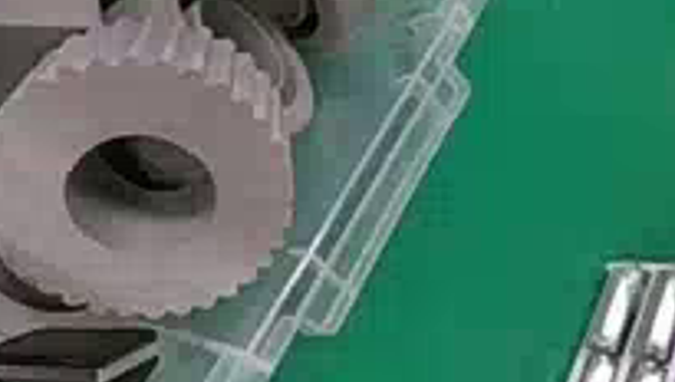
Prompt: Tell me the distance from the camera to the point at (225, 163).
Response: 0.264 meters

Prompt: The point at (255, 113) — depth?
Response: 0.258 meters

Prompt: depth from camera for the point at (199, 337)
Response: 0.303 meters

